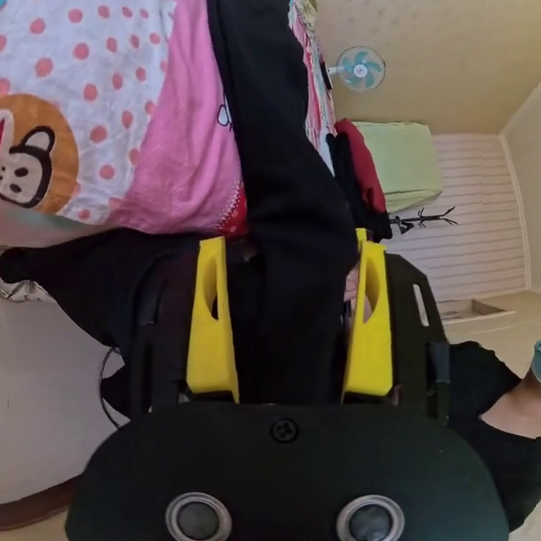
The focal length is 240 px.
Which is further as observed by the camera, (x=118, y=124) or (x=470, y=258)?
(x=470, y=258)

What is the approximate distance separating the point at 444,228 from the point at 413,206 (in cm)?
49.7

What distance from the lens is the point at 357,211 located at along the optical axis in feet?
2.875

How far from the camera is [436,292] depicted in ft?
7.786

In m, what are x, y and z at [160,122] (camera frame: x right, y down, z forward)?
(-0.092, -0.116, 0.160)

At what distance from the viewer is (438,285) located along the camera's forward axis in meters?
2.418

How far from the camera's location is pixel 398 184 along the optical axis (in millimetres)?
2235

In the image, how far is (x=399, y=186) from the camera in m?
2.235

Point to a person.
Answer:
(512,422)

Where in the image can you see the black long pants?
(267,110)

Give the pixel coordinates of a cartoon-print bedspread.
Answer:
(80,24)

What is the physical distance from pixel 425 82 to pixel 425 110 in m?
0.450

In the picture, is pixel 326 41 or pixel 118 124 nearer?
pixel 118 124

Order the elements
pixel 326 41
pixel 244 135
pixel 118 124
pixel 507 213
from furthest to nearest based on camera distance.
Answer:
pixel 507 213 > pixel 326 41 > pixel 244 135 > pixel 118 124

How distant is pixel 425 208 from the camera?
2389 millimetres

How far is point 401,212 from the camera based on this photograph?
8.128 ft

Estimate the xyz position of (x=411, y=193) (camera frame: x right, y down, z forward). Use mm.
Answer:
(1528, -815, 2211)

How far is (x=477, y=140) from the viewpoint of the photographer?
2029mm

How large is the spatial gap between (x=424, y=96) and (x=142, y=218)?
2.825m

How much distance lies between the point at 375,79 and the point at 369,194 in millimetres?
1322
